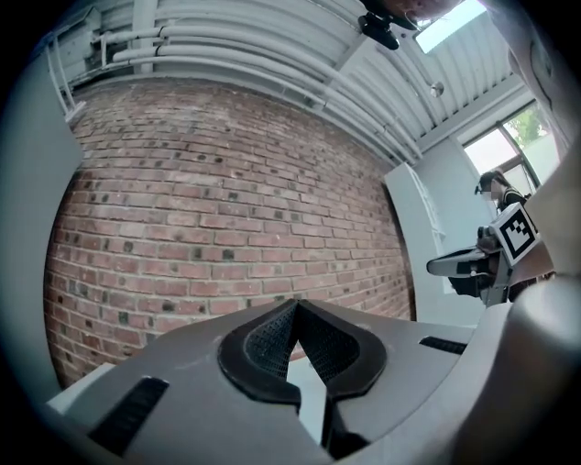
depth check: pixel (400, 171) beyond pixel (279, 360)? True or false? True
Report the point-to-point distance between pixel (278, 180) and pixel (279, 360). Answer in m. 0.667
Let me know the depth of pixel (211, 137). Answer in m. 0.552
What is the depth value of pixel (251, 204)? Answer in m. 0.547
